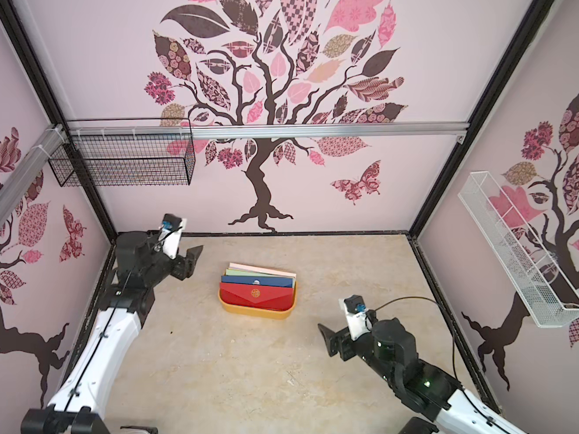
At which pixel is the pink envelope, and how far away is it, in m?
(247, 268), 1.048 m
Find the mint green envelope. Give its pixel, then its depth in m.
(230, 272), 1.026 m
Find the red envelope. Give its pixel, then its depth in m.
(248, 295), 0.948 m
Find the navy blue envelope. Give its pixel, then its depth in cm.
(271, 281), 98.5 cm
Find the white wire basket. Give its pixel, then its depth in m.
(535, 280), 0.760 m
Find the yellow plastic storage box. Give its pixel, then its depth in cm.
(235, 308), 95.9 cm
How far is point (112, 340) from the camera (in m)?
0.497
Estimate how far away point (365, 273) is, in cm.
112.3
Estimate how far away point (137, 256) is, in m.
0.583
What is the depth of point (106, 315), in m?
0.532
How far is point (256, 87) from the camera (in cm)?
88.7
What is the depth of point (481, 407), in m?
0.509
